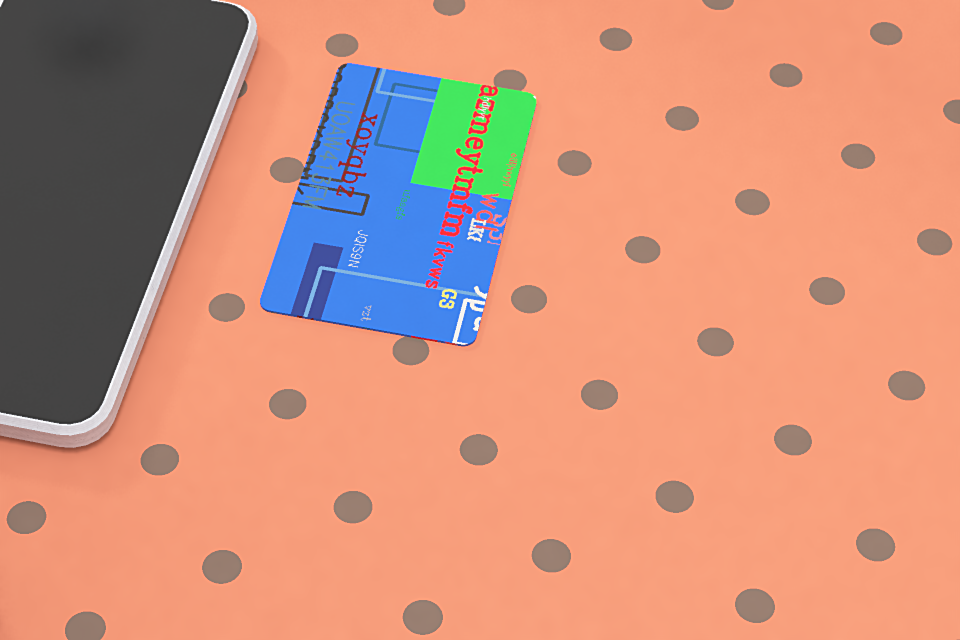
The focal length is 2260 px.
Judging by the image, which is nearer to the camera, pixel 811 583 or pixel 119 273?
pixel 811 583

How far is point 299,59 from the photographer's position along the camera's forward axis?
604 millimetres

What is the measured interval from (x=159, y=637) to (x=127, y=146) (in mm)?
139

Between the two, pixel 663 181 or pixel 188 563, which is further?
pixel 663 181

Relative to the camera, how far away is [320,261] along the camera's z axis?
1.837 ft

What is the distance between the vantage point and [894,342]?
550 mm

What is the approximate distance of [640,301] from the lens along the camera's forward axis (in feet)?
1.823

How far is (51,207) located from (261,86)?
70 millimetres

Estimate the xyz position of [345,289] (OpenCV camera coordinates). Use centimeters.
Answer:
(-3.3, -0.7, 55.5)

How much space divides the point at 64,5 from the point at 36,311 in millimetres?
104

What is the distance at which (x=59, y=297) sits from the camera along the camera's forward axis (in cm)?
54.2

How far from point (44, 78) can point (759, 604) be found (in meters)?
0.231

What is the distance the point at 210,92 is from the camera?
0.584 m

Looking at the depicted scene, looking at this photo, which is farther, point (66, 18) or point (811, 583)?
point (66, 18)

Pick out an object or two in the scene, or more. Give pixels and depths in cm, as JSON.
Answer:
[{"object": "card", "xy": [401, 205], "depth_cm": 57.2}]

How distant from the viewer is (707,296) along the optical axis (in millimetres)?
557

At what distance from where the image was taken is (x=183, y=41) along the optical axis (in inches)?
23.44

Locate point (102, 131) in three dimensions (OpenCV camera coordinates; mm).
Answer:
(-96, -48, 575)
